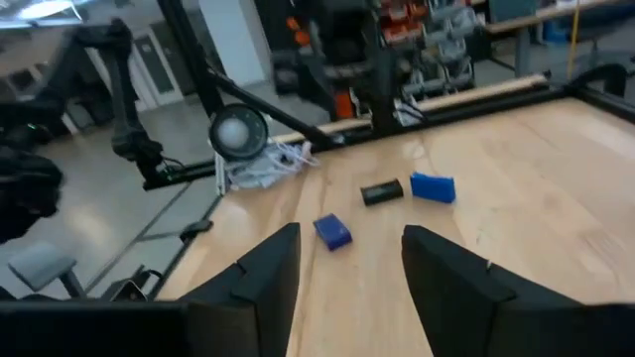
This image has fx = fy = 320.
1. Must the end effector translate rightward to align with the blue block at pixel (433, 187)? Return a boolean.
True
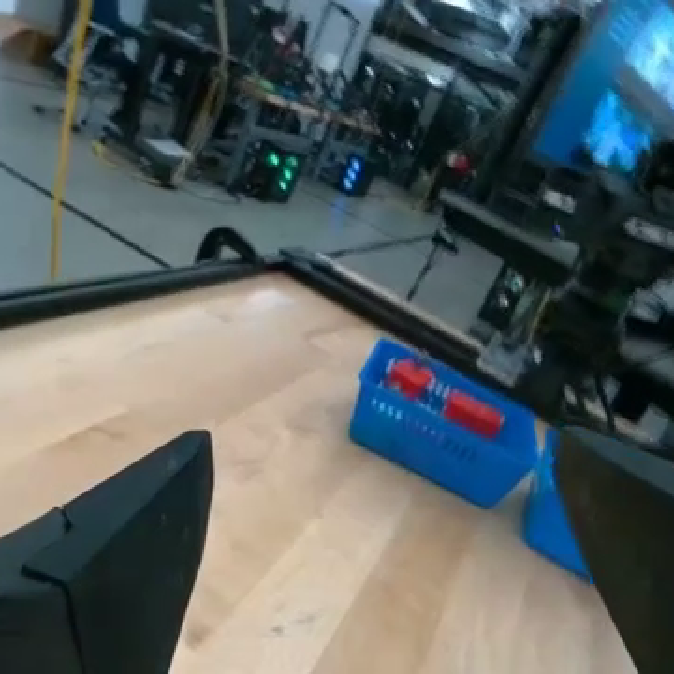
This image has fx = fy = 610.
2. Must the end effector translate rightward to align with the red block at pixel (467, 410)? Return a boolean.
True
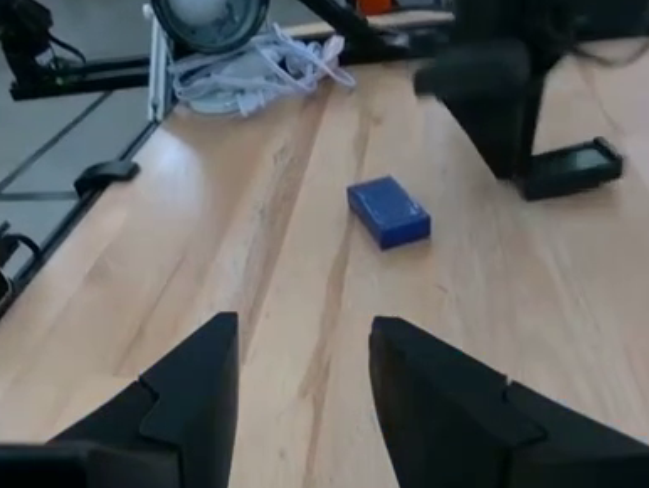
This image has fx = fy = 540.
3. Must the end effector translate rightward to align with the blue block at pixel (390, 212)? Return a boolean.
True
